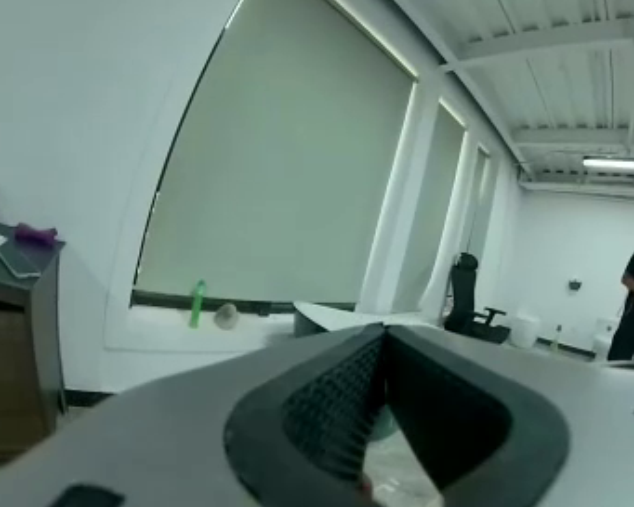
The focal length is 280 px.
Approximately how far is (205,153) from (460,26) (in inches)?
84.85

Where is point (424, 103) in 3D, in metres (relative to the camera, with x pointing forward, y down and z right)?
(2.016, -1.255, 0.882)

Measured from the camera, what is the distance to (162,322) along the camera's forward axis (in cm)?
143.0

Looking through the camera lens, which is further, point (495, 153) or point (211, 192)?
point (495, 153)

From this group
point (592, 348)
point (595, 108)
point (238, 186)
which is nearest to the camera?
point (238, 186)

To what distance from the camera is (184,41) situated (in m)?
1.021

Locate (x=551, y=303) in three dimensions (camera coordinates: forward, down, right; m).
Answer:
(3.495, 0.975, 3.489)

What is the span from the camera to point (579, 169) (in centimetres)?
303.3

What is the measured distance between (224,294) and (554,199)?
4716mm

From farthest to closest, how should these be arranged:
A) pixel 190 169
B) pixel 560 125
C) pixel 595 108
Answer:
1. pixel 560 125
2. pixel 595 108
3. pixel 190 169

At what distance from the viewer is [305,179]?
1.760m

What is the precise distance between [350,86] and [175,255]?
60.13 inches

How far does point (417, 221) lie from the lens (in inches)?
98.85

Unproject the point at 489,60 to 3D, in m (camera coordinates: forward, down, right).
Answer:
(1.631, -1.531, 1.362)

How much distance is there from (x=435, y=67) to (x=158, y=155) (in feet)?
7.419

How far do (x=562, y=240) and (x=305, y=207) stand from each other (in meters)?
4.107

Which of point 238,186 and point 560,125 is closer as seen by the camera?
point 238,186

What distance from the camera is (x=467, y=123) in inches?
100.18

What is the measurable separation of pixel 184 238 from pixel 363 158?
1300mm

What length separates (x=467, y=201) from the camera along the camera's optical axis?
110.08 inches

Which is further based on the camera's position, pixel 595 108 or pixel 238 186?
pixel 595 108

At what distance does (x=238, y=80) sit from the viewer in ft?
4.422

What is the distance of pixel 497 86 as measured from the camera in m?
2.148
